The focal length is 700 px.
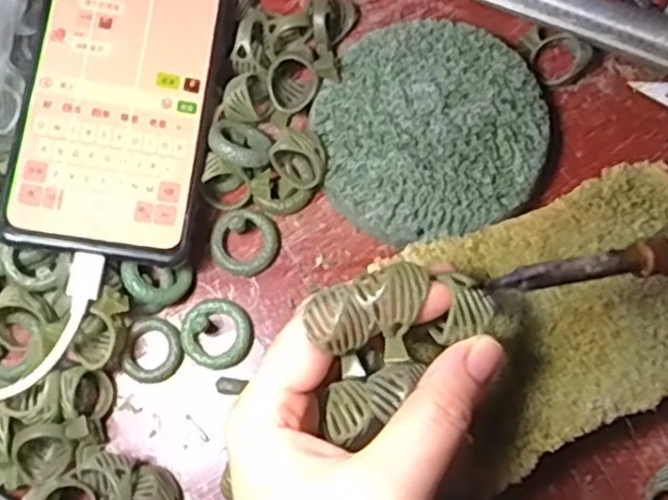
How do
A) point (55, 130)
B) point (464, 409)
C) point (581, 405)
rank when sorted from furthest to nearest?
point (55, 130) > point (581, 405) > point (464, 409)

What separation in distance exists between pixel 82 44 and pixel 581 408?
9.82 inches

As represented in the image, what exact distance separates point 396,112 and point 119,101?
0.119m

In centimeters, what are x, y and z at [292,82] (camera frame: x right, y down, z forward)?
(-2.0, -7.9, 33.1)

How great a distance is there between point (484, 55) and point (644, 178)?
88 millimetres

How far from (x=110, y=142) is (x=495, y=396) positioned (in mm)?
186

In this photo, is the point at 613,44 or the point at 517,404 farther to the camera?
the point at 613,44

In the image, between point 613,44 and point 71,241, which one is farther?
point 613,44

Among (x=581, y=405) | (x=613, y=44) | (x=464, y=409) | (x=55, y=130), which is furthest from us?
(x=613, y=44)

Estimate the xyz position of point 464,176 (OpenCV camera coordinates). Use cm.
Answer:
(5.6, -3.2, 30.2)

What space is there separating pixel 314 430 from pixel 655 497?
0.505 ft

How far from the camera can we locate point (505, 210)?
30.4 cm

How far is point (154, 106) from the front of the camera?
11.79 inches

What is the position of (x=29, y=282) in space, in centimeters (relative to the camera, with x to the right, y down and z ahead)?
(-12.9, 1.4, 29.9)

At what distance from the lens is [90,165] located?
29.0 centimetres

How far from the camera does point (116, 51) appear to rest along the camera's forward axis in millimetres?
302

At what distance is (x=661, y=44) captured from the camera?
32.0cm

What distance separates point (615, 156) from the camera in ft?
1.082

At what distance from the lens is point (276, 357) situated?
0.231m

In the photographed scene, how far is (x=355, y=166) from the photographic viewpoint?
1.008 ft

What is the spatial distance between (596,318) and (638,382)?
0.028m

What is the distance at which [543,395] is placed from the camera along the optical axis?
0.262 m

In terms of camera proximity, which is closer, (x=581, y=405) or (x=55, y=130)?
(x=581, y=405)
